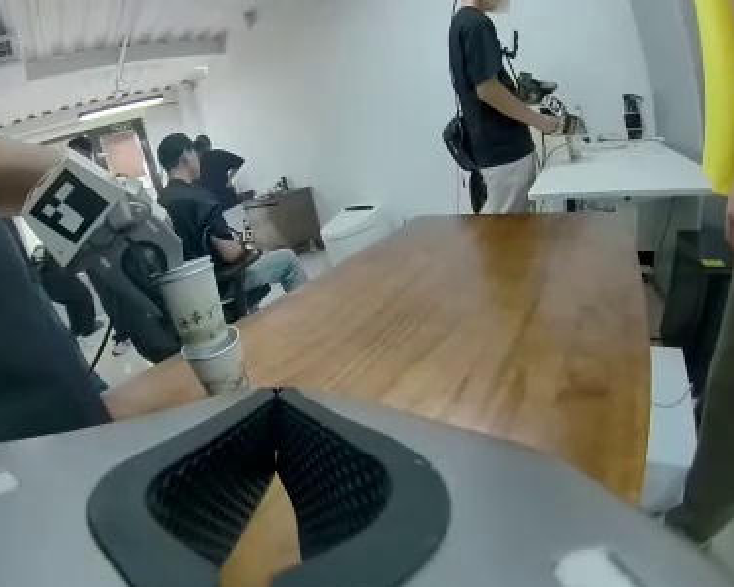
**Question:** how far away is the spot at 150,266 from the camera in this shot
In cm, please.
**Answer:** 27.1 centimetres

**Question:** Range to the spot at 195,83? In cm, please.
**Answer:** 326.9 centimetres

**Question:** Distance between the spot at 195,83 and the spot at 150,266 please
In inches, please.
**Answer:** 192.8 inches

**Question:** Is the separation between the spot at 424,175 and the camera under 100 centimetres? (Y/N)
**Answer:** N

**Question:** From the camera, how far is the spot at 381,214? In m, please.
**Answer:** 2.427 metres

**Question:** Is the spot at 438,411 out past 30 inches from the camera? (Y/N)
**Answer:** N

